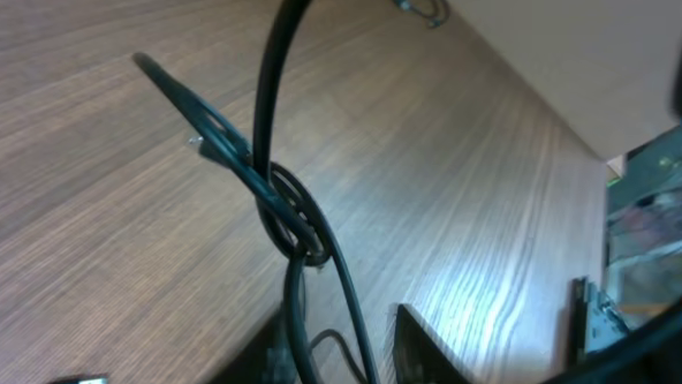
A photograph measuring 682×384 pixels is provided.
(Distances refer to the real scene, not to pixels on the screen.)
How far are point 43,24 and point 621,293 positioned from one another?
2.815 meters

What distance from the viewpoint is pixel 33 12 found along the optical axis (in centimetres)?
33.2

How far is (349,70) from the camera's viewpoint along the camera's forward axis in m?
0.509

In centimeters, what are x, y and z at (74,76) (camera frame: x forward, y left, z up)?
(32.3, 23.1, 10.0)

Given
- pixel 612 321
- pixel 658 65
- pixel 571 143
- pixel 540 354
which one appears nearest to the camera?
pixel 540 354

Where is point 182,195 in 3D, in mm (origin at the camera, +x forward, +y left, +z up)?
(323, 136, -3)

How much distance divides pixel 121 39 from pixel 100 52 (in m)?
0.027

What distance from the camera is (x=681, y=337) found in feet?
1.151

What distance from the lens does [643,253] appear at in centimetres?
223.1

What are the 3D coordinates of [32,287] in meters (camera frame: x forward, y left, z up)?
(0.247, 0.202, -0.063)

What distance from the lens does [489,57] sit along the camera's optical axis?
0.750 m

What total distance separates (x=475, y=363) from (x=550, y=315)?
163 mm

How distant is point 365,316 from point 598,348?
326mm

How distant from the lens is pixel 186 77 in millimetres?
376

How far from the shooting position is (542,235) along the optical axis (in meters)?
0.554

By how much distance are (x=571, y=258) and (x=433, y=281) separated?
0.297 metres

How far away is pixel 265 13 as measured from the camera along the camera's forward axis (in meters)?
0.480

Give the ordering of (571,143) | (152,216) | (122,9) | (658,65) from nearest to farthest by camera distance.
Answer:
1. (152,216)
2. (122,9)
3. (658,65)
4. (571,143)

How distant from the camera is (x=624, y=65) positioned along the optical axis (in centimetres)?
68.0

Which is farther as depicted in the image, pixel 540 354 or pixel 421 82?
pixel 421 82

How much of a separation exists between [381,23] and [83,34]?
42.3cm

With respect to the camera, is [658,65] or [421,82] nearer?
[421,82]
